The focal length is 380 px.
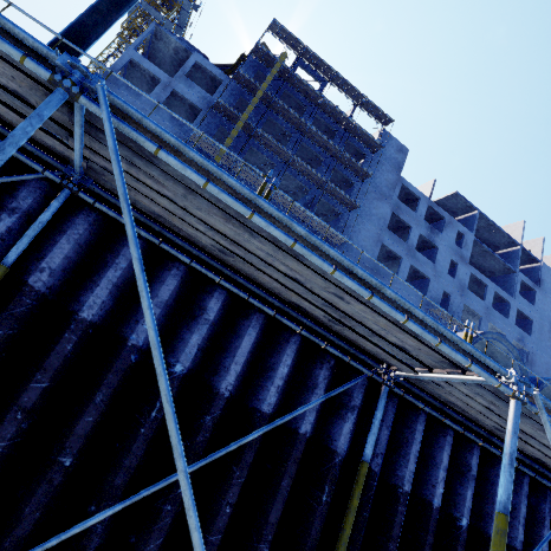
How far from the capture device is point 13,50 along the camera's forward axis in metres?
1.92

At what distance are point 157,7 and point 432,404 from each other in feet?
175

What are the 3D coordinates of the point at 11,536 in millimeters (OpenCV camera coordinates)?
(-1964, 1921, 2888)

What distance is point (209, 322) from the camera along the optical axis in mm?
3862

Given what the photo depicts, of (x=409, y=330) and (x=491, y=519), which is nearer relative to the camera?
(x=409, y=330)

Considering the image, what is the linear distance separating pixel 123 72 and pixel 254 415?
35.5 meters

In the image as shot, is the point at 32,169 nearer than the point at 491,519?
Yes

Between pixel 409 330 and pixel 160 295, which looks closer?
pixel 409 330

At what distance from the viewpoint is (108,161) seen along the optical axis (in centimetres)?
292

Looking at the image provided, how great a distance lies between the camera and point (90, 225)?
3.50 m

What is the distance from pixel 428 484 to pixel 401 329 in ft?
8.26

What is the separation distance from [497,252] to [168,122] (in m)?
44.9

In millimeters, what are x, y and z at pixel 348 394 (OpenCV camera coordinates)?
(826, 1350, 4526)

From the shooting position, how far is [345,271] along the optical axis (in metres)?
2.91

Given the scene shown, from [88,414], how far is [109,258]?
137 centimetres

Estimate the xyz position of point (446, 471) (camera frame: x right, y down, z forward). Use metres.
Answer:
(2.07, 2.36, 4.93)

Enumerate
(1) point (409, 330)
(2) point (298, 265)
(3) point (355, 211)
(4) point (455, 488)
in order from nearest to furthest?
1. (2) point (298, 265)
2. (1) point (409, 330)
3. (4) point (455, 488)
4. (3) point (355, 211)

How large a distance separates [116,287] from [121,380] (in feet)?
2.73

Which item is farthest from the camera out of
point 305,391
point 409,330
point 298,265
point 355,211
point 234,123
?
point 355,211

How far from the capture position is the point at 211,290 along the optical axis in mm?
3968

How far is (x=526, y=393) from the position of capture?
11.0 feet

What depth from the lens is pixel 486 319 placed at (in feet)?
141

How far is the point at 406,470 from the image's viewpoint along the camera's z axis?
15.3ft
